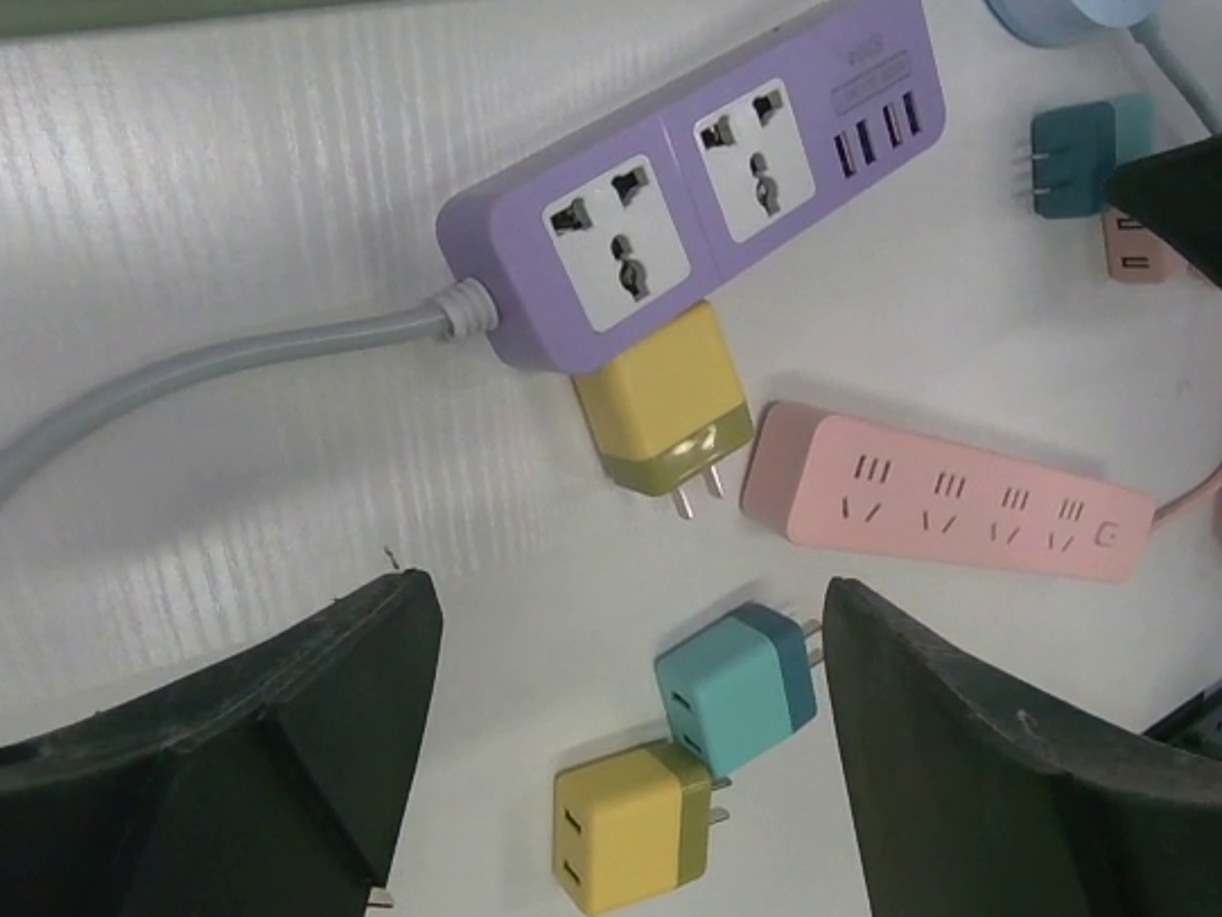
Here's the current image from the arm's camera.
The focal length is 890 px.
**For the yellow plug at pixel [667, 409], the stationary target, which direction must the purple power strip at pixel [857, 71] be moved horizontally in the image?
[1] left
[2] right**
[1]

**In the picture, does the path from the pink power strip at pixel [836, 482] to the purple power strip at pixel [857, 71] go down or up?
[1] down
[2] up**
[2]

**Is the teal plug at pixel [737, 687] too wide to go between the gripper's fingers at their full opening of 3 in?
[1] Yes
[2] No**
[2]

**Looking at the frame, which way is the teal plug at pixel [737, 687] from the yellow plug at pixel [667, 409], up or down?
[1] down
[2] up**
[1]

